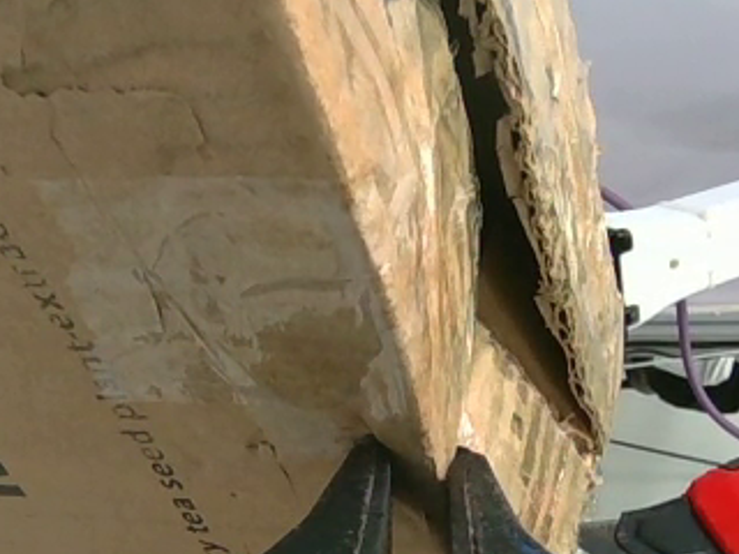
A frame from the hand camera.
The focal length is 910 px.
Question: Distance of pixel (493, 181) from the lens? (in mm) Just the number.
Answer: 161

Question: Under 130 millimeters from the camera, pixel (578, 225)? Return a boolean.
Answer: False

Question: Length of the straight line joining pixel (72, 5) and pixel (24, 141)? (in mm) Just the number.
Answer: 24

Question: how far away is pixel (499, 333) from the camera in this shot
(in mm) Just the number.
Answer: 165

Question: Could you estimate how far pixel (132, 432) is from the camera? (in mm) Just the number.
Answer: 159

